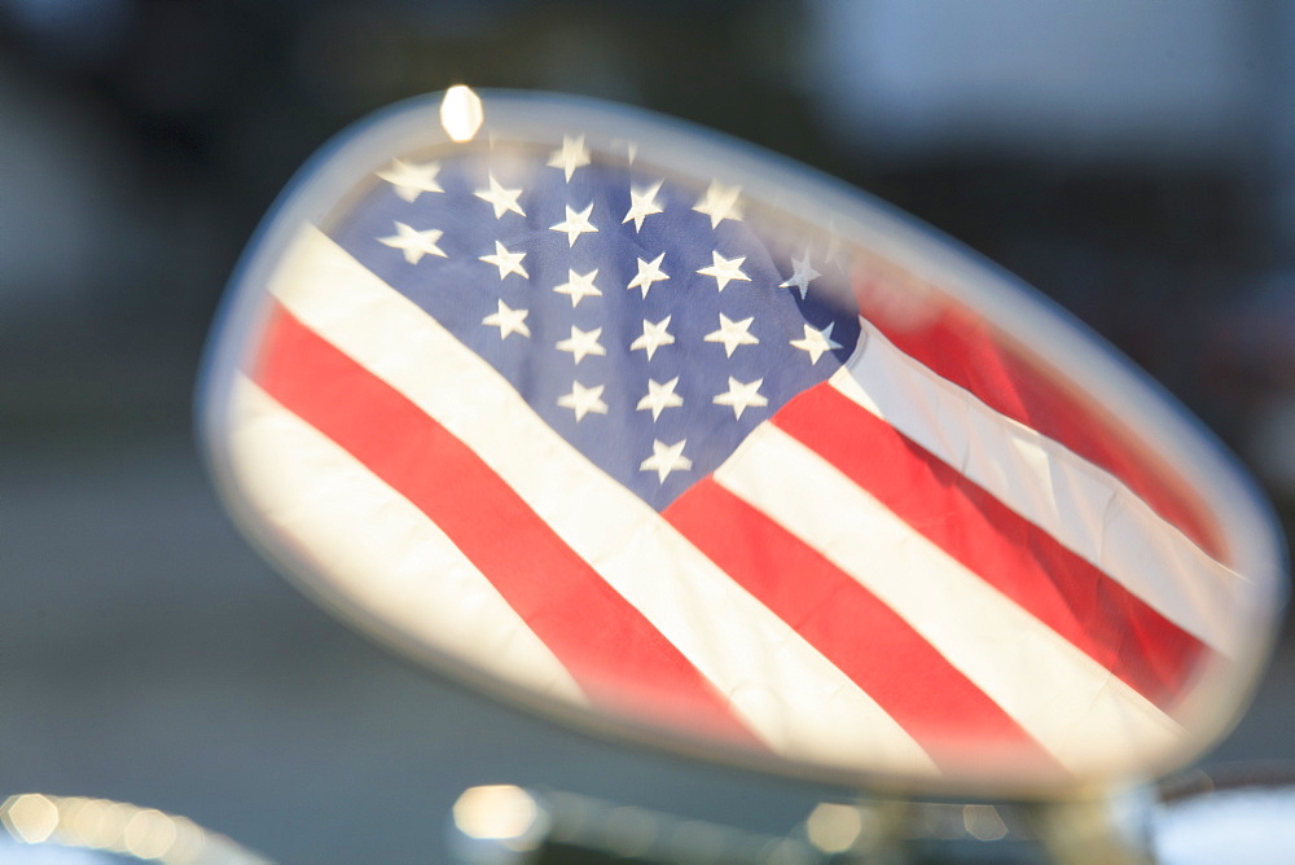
Input: How long is the mirror glass in reality in m?
Output: 0.145 m
